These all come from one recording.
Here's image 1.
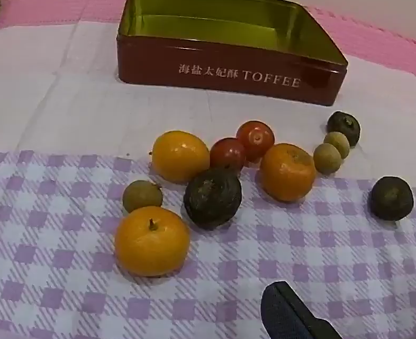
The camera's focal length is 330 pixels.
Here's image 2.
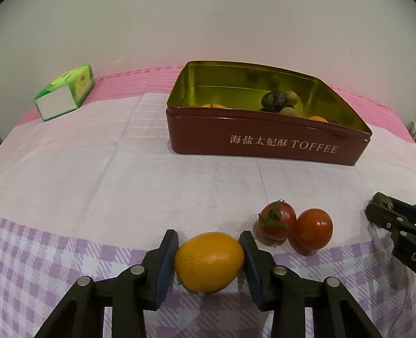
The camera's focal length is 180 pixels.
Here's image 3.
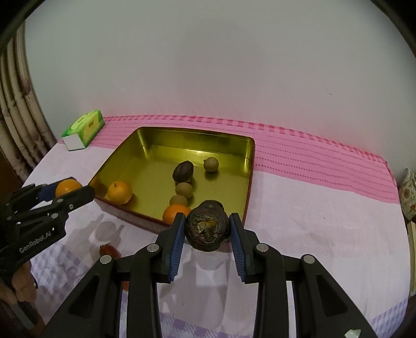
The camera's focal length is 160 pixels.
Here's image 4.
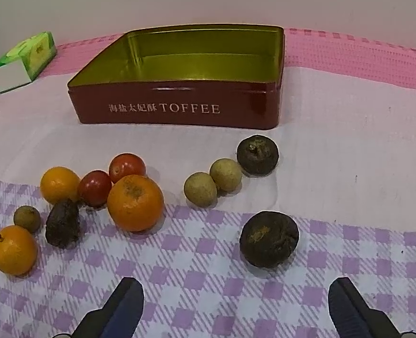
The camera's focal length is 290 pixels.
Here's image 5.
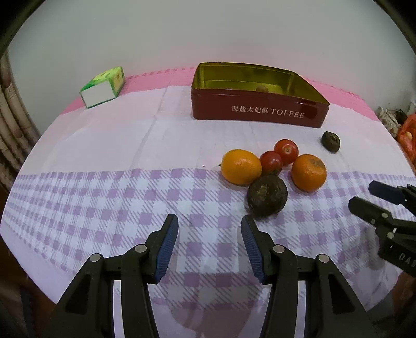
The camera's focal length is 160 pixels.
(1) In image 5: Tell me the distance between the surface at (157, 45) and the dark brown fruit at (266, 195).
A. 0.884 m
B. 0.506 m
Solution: B
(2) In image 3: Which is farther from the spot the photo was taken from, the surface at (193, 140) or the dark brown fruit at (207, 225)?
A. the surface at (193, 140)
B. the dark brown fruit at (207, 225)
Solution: A
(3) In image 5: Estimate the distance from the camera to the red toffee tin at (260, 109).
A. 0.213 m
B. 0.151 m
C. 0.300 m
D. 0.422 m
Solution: A
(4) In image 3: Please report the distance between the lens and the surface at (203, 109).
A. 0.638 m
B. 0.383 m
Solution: B
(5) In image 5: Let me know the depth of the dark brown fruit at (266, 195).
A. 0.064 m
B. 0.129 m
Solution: B
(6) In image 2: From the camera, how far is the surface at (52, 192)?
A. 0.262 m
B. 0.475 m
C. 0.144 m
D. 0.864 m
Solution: C
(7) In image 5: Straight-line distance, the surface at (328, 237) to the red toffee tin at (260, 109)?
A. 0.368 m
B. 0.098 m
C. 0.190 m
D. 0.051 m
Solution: C
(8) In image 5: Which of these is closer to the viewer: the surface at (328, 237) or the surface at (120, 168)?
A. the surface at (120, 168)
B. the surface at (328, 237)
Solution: B
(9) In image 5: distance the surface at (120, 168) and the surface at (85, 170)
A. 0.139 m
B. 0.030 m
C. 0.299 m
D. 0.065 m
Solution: D
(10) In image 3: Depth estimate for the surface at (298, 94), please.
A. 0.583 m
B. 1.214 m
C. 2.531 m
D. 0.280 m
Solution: D
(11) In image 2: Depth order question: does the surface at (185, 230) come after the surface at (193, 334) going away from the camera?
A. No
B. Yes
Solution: B
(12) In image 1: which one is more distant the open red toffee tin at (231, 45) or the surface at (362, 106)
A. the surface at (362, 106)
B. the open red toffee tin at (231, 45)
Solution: A
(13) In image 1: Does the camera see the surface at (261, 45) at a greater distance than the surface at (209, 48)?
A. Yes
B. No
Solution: A
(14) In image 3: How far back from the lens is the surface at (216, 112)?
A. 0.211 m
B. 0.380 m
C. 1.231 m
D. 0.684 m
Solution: B
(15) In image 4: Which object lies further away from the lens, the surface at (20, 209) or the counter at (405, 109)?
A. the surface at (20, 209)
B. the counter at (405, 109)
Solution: B
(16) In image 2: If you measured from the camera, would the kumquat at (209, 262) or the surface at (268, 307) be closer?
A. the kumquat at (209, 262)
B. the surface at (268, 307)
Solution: B
